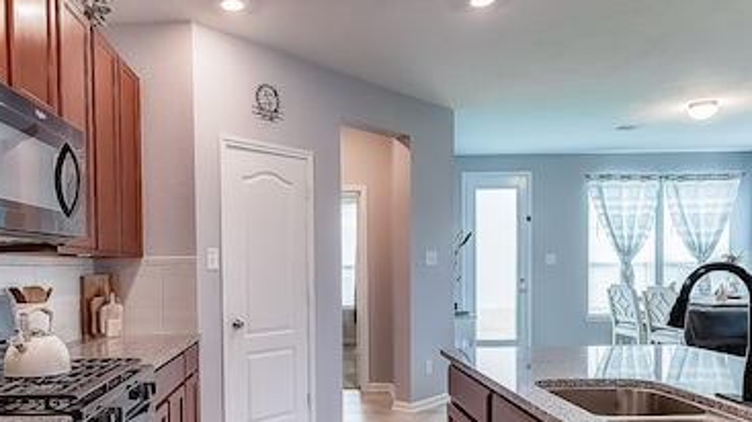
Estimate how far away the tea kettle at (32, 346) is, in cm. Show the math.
Edge pixels: (37, 306), (37, 377)
Real size ≈ 22.8 cm
Size in the image = 377 - 306 = 71 px
Focal length ≈ 600 px
Distance = focal length · real size / size in the image = 600 · 22.8 / 71 = 192.7 cm
